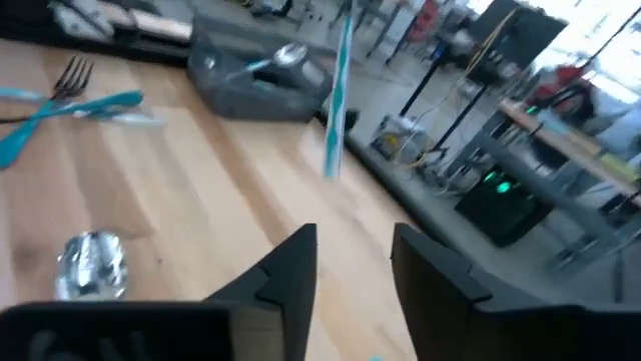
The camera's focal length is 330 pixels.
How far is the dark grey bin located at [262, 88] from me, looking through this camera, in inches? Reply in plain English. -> The camera is separated from the dark grey bin located at [262, 88] by 17.2 in.
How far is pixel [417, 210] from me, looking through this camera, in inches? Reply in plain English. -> The camera is separated from pixel [417, 210] by 18.1 in.
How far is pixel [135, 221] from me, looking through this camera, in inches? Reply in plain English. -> The camera is separated from pixel [135, 221] by 10.0 in.
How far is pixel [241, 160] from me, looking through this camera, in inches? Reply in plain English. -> The camera is separated from pixel [241, 160] by 15.0 in.
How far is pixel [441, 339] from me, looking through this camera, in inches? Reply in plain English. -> The camera is separated from pixel [441, 339] by 2.8 in.
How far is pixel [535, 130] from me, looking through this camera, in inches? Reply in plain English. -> The camera is separated from pixel [535, 130] by 94.1 in.
